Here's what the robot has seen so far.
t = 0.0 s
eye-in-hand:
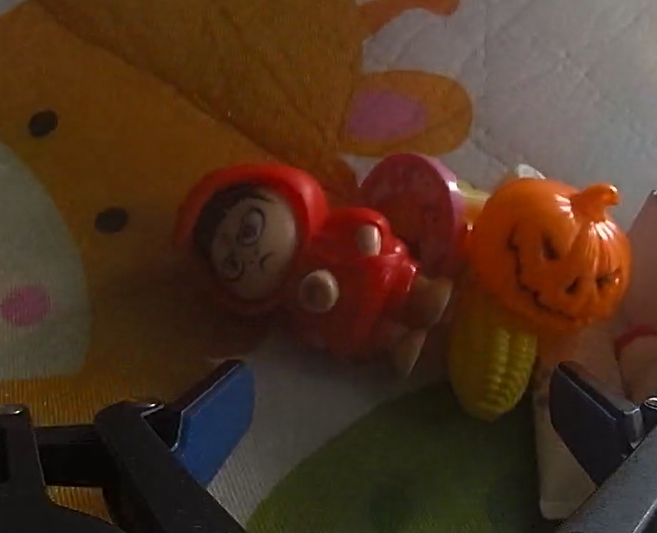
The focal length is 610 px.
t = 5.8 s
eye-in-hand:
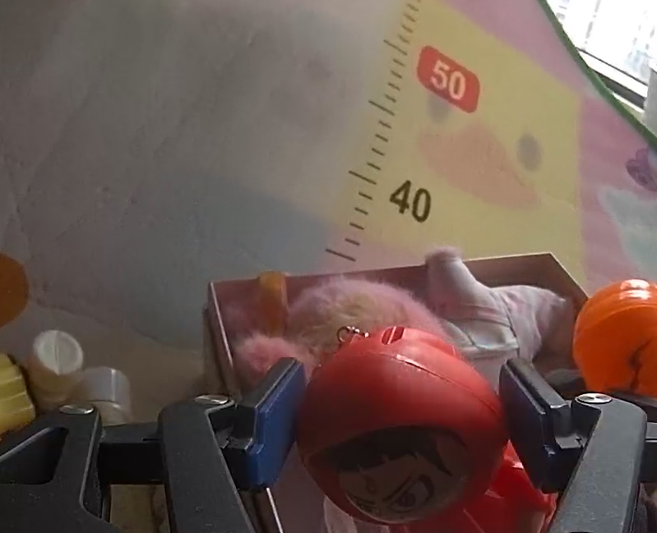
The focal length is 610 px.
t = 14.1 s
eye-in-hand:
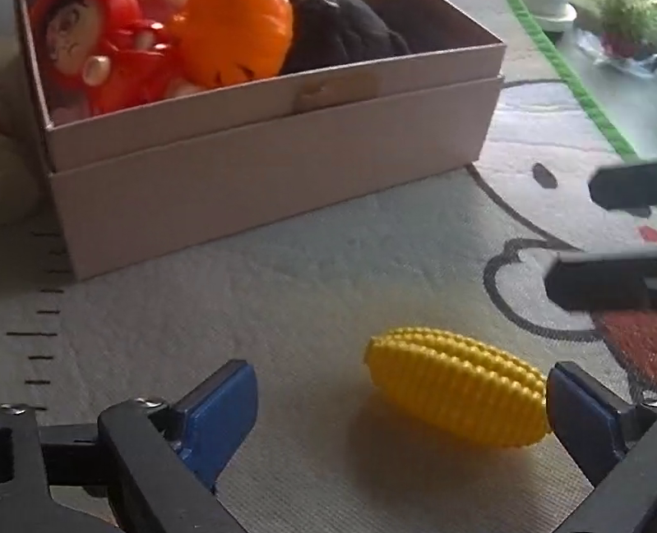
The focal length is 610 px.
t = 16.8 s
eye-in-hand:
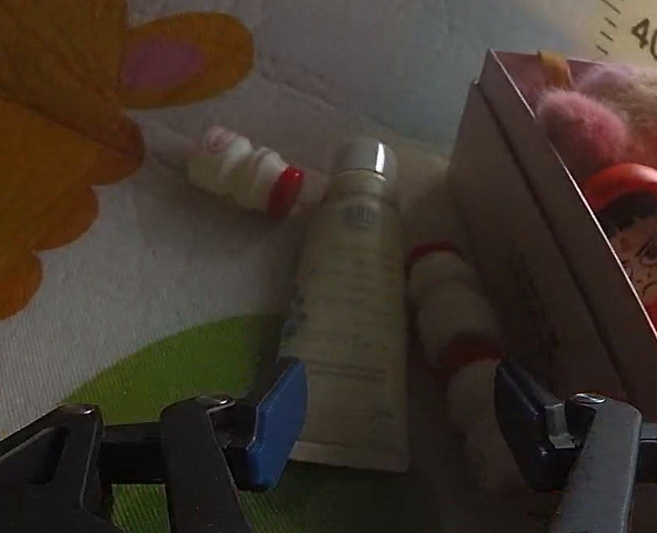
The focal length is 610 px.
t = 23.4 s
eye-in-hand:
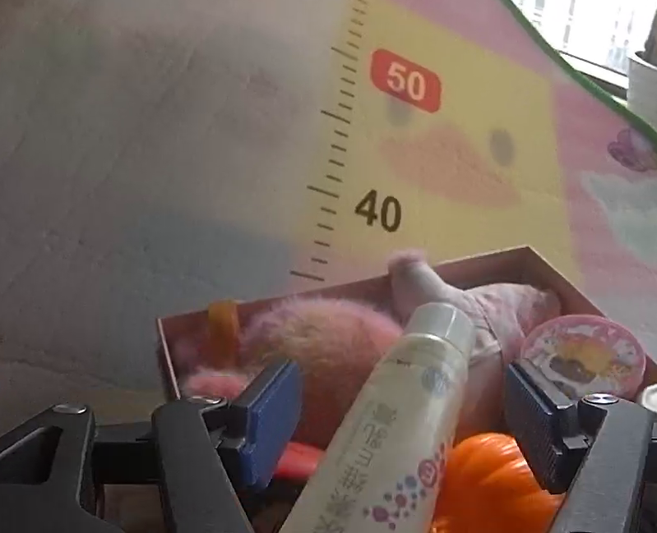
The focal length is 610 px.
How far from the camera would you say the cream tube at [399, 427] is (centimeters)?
approx. 17.8 cm
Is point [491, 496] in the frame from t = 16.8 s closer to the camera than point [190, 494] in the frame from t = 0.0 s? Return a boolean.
false
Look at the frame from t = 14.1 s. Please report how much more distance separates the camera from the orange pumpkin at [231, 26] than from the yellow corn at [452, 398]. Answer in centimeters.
approx. 6.1 cm
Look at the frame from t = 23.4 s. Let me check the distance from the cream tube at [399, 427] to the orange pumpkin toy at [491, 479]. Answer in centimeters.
approx. 3.6 cm
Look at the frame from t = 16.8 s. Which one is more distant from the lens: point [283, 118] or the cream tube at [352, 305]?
point [283, 118]
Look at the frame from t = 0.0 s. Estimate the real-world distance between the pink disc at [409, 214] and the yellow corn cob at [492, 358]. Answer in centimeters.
approx. 5.8 cm
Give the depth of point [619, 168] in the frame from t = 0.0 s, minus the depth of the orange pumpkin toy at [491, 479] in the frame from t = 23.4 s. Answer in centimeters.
11.6 cm
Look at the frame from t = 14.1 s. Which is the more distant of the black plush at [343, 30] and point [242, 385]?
the black plush at [343, 30]
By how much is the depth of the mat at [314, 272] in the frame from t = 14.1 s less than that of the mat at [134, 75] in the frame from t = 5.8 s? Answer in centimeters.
6.8 cm
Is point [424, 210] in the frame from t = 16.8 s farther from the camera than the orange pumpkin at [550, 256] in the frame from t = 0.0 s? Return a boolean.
true
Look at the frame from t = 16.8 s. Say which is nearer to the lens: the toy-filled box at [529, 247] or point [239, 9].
the toy-filled box at [529, 247]
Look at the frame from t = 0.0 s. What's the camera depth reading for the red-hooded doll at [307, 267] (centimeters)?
approx. 18.9 cm
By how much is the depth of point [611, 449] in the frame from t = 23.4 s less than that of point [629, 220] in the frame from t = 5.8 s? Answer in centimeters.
37.1 cm
